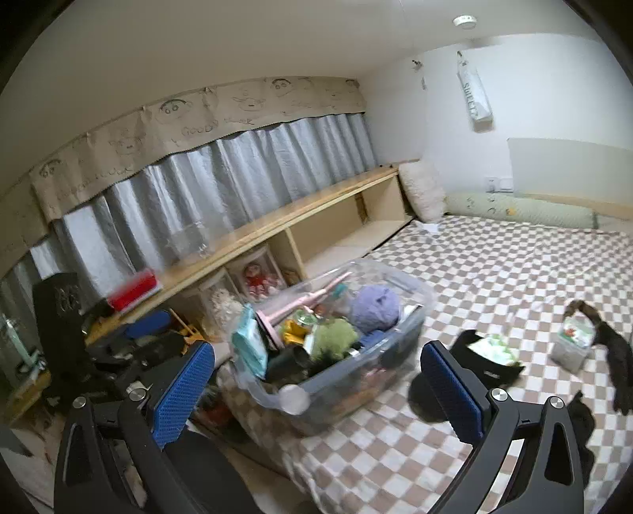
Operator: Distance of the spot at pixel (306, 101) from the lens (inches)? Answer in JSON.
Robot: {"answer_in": 41.7}
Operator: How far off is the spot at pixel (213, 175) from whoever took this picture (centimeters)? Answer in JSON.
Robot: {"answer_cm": 88.4}
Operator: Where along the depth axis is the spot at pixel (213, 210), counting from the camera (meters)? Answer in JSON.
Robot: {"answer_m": 0.905}
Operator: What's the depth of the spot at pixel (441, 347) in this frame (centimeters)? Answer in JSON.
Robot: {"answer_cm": 9.7}
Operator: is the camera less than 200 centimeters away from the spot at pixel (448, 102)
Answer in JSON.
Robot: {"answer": true}
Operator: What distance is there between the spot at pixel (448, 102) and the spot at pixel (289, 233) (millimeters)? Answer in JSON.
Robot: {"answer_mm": 1140}
